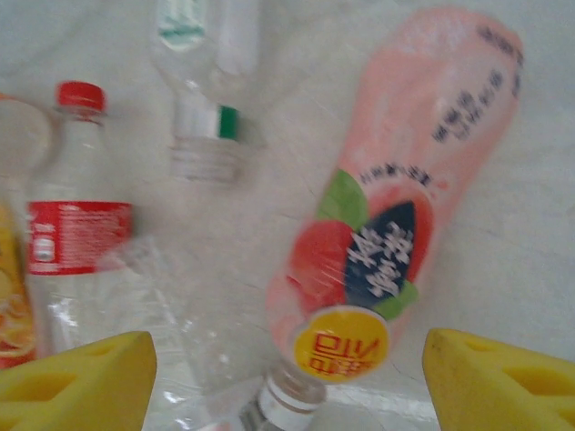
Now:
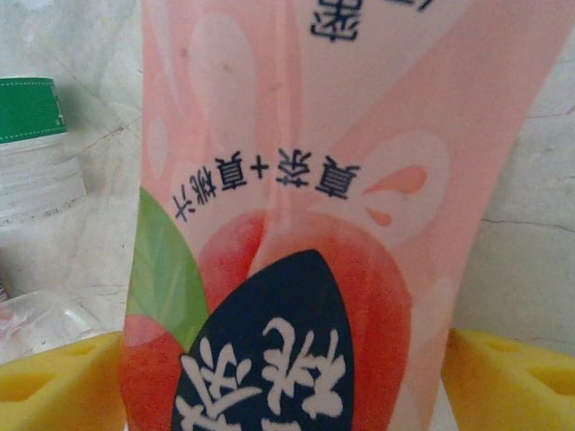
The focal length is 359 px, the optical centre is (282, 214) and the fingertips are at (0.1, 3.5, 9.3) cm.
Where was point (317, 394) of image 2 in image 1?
[402, 253]
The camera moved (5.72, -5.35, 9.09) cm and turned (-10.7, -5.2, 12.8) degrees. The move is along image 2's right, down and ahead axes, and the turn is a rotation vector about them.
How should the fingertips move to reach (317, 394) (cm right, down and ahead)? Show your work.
Same point in image 1: (402, 253)
Lens distortion: small
With the camera's turn undone = (402, 253) rotated by (10.7, 5.2, -12.8) degrees = (438, 154)
Shift in y = 154 − 394 = -240 px
Pixels from centre = 154 − 214 = -60 px
Depth = (focal length × move down − pixels from centre × move ahead) ÷ shift = (359 × (-5.35) − (-60) × 9.09) ÷ (-240) = (-1920.65 − (-545.4)) ÷ (-240) = -1375.25 ÷ (-240) = 5.7 cm
Right of the camera = (x − centre x) × depth ÷ focal length = (317 − 282) × 5.7 ÷ 359 = 0.6 cm
Down from the camera = (y − centre y) × depth ÷ focal length = (394 − 214) × 5.7 ÷ 359 = 2.9 cm
Offset = (right, down, depth) − fingertips = (0.6, 2.9, 5.7) − (0.1, 3.5, 9.3) = (0.5, -0.6, -3.6) cm
Between the fingers? no
